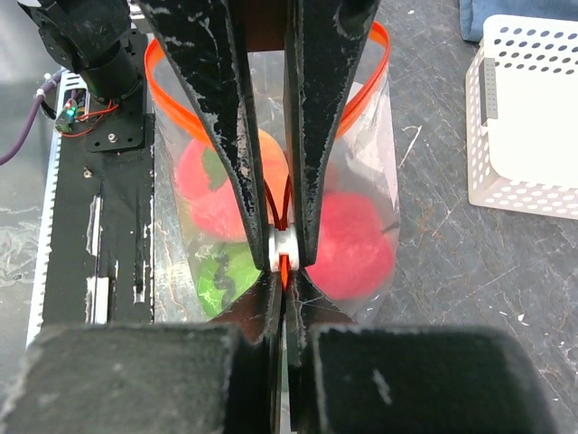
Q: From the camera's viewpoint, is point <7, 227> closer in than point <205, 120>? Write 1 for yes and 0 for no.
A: 0
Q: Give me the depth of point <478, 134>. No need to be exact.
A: 0.39 meters
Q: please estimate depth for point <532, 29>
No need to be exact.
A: 0.39 meters
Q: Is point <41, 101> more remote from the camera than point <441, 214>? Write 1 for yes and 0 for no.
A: 1
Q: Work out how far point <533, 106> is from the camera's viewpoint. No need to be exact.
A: 0.44 meters
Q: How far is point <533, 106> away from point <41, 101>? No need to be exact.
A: 0.63 meters
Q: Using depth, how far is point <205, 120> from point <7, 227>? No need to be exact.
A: 0.43 meters
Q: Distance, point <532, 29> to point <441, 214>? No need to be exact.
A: 0.23 meters
